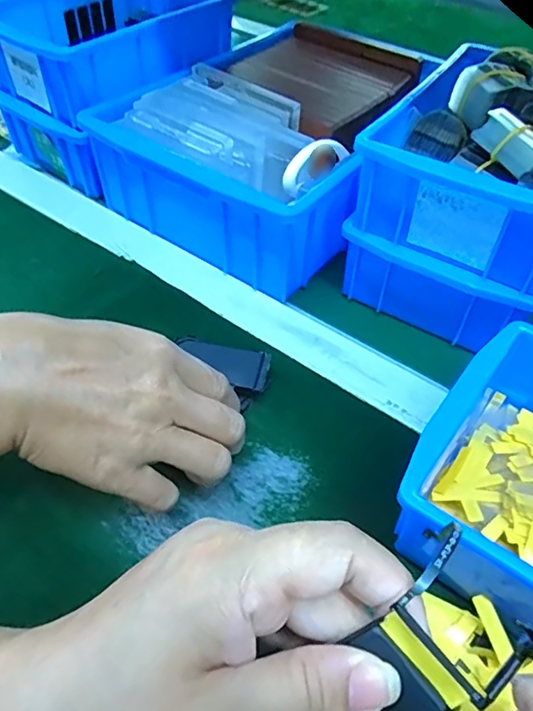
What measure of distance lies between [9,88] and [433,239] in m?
0.38

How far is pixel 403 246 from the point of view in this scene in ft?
1.09

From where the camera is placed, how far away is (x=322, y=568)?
14.6 centimetres

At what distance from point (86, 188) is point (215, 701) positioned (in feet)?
1.42

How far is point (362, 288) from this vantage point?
0.38 metres

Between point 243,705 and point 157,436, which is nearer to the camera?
point 243,705

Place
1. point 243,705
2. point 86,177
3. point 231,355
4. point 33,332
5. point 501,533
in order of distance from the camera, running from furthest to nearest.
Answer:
point 86,177 > point 231,355 > point 501,533 > point 33,332 > point 243,705

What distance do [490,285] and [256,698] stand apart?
25.8 cm

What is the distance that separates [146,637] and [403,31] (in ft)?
2.93

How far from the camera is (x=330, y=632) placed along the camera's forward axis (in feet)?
0.52

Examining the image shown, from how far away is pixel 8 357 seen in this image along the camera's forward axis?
0.677 feet

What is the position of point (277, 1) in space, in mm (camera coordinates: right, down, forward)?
(18, -580, 868)

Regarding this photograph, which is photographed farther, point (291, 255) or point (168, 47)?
point (168, 47)

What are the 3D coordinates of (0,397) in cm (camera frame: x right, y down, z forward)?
(-10.1, 1.6, 20.2)

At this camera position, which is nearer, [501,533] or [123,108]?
[501,533]

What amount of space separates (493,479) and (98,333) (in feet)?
0.68

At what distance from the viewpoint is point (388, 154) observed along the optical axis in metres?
0.30

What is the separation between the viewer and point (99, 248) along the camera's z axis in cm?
42.0

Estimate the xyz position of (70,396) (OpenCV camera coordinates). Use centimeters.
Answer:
(-7.9, 1.7, 21.5)

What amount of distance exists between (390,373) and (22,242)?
30.6 centimetres

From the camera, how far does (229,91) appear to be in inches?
17.14

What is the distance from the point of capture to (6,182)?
0.49m

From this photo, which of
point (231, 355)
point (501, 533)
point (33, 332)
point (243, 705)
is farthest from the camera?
point (231, 355)
